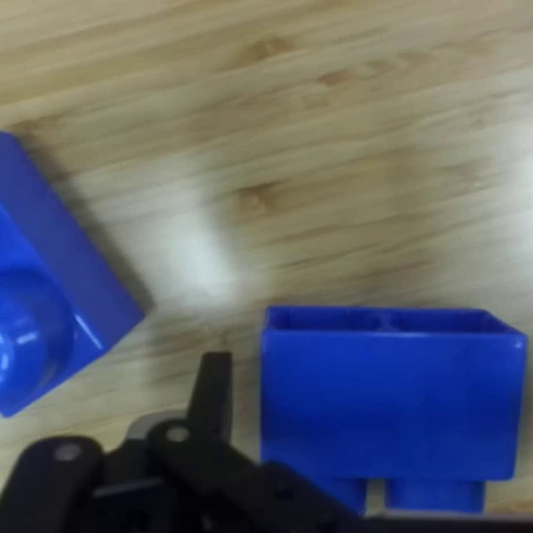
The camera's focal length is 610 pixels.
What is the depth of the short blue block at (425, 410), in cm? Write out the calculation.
Real size ≈ 6.2 cm
Opposite edges: (261, 407), (519, 412)
Size in the image = √((519 - 261)² + (412 - 407)²) = 258 px
Depth = focal length · real size / size in the image = 610 · 6.2 / 258 = 14.7 cm
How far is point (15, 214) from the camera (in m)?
0.139
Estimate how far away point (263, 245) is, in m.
0.173
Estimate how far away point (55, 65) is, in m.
0.164
